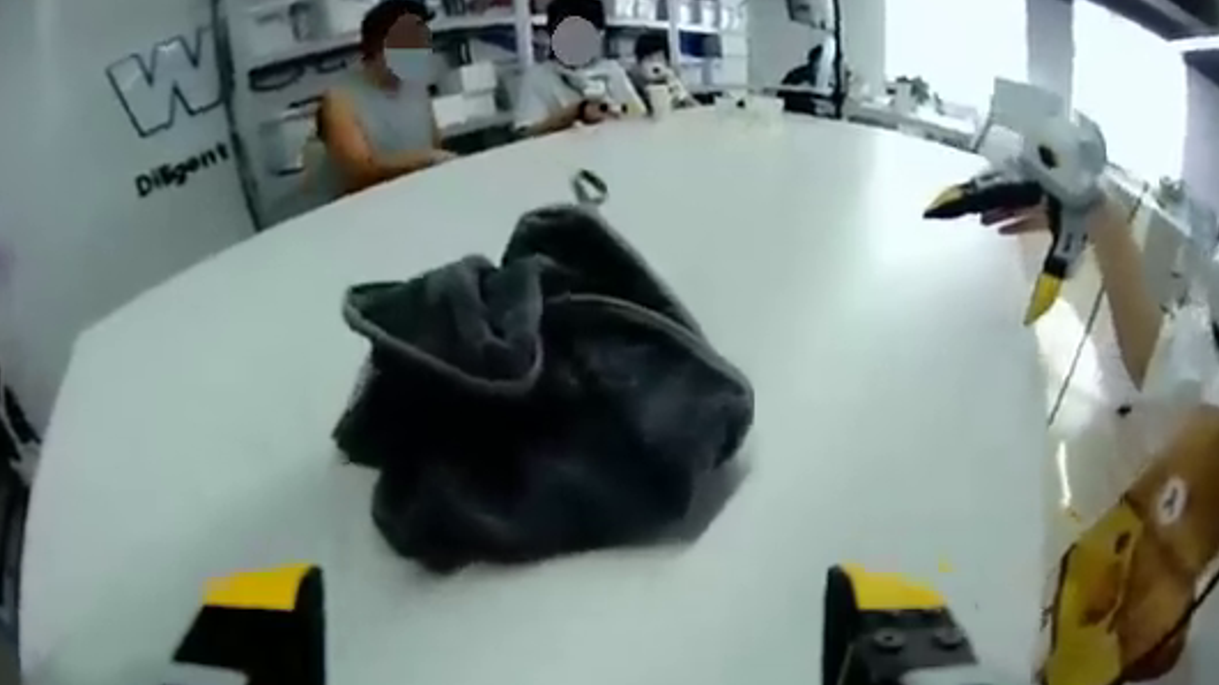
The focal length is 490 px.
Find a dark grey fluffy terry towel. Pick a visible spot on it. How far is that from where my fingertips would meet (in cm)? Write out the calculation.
Where the fingertips would meet: pixel (584, 538), depth: about 12.4 cm
Dark grey fluffy terry towel: pixel (543, 410), depth: about 25.9 cm
Forward = object depth - fingertip depth = 25.9 - 12.4 = 13.5 cm
Right of the fingertips: about -2.4 cm
Down from the fingertips: about -1.9 cm
Total distance = sqrt(forward^2 + right^2 + down^2) = sqrt(13.5^2 + (-2.4)^2 + (-1.9)^2) = 13.8 cm
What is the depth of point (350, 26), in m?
1.489
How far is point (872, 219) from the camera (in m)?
0.625
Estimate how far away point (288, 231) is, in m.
0.807
